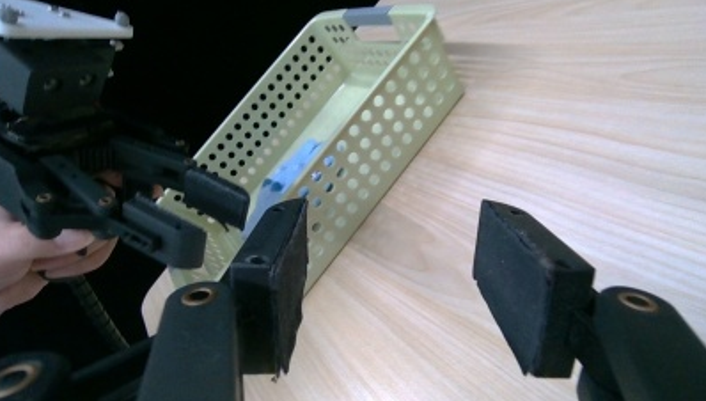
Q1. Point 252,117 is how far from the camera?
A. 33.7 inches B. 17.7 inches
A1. B

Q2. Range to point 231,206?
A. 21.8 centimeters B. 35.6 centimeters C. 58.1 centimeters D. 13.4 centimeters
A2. A

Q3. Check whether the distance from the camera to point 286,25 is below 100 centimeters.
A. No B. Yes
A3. B

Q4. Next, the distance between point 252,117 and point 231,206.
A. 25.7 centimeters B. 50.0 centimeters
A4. A

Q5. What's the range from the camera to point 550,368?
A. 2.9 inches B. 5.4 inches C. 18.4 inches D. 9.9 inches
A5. A

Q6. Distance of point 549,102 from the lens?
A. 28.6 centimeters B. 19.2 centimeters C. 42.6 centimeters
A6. A

